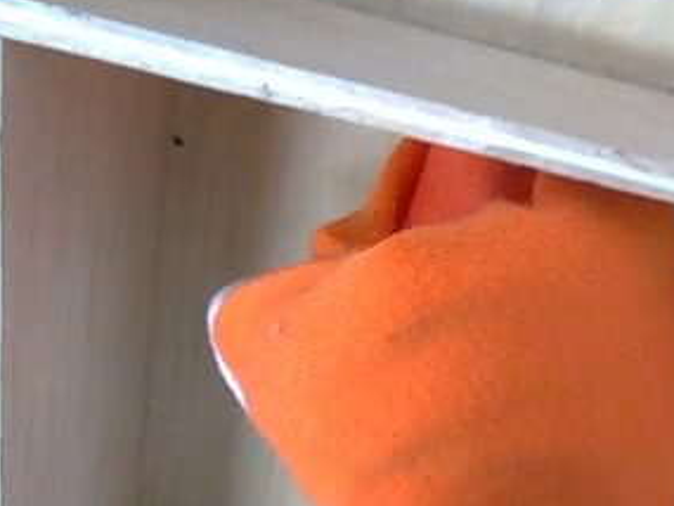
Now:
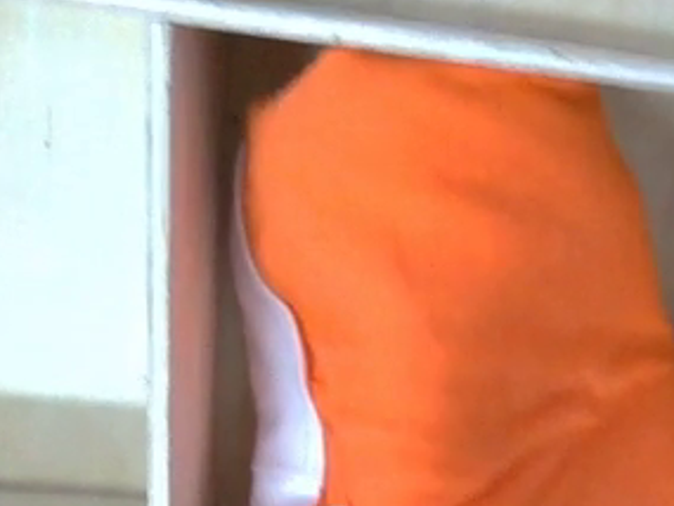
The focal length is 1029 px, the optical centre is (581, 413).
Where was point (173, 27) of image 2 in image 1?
[5, 41]
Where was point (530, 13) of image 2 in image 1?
[611, 39]
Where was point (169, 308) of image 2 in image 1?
out of view
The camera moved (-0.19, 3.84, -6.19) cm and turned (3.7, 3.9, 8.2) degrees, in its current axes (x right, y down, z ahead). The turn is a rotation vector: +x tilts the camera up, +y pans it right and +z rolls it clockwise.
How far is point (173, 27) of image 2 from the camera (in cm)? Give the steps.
Match in image 1: (5, 41)
Lens distortion: too large to triangulate
Estimated depth ≈ 15.5 cm
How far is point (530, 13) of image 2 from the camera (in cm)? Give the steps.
Match in image 1: (611, 39)
Lens distortion: small
Without the rotation = (611, 39) rotated by (-3.7, -3.9, -8.2) degrees = (493, 116)
Shift in y = 116 - 13 = 103 px
Pixels from centre = 116 - 413 = -297 px
Depth = (focal length * move down - pixels from centre * move ahead) / shift = (1029 * 3.84 - (-297) * (-6.19)) / 103 = (3951.36 - 1838.43) / 103 = 2112.93 / 103 = 20.5 cm
